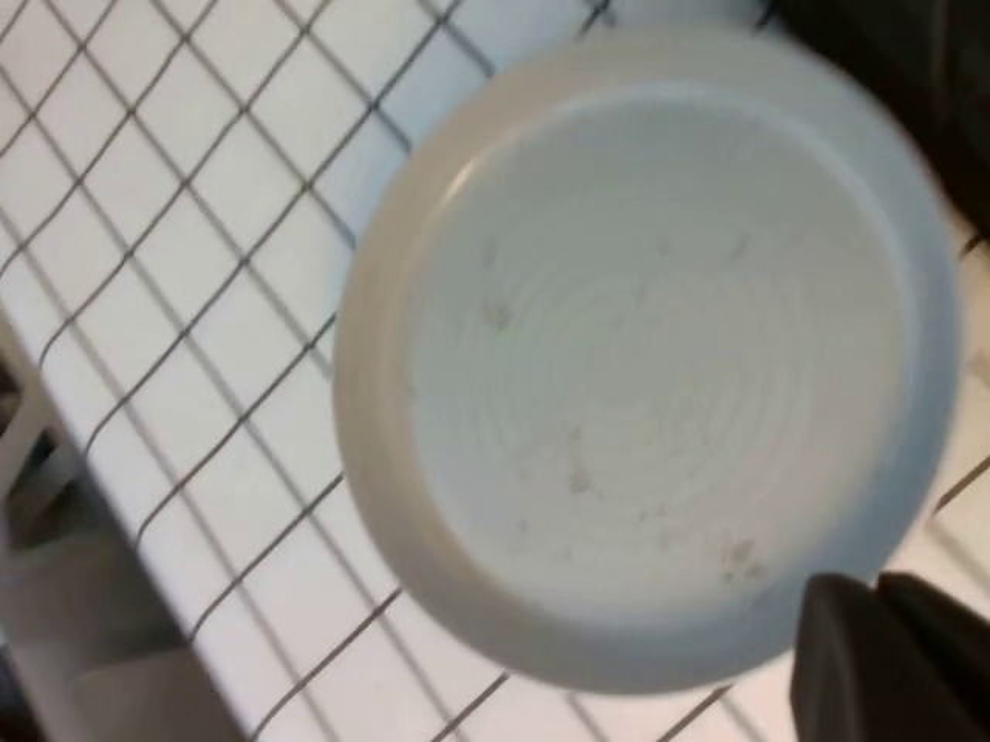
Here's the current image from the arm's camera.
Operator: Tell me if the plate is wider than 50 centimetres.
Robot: no
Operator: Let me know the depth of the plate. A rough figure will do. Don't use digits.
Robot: thirty-two centimetres
